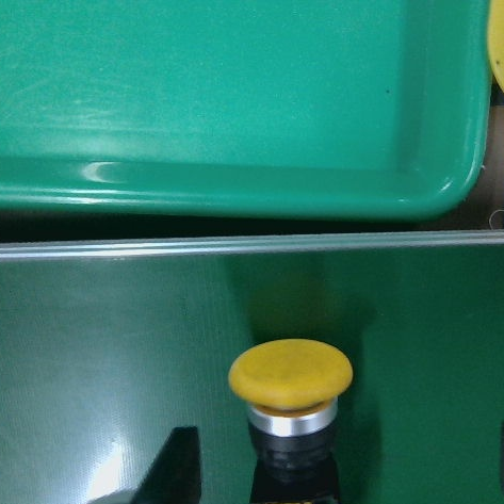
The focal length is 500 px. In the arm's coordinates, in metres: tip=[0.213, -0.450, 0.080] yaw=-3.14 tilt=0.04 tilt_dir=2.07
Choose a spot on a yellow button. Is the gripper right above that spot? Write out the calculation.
Yellow button: pixel (285, 373)
Going straight down, the gripper lands at: (343, 415)
Offset right in the image ≈ -0.020 m
Offset up in the image ≈ 0.024 m
Image right, in the arm's axes = (cos(yaw), sin(yaw)) = (cos(-3.14), sin(-3.14)) = (-1.000, -0.002)
Image up, in the arm's axes = (-sin(yaw), cos(yaw)) = (0.002, -1.000)
Move = offset right · image right + offset up · image up = -0.020 · (-1.000, -0.002) + 0.024 · (0.002, -1.000) = (0.020, -0.024) m
New position = tip + move = (0.213, -0.450) + (0.020, -0.024) = (0.233, -0.474) m
Distance to move = √(0.020² + (-0.024)²) = 0.031 m
Lined up (within 0.02 m)? 0.031 ≥ 0.02, so no
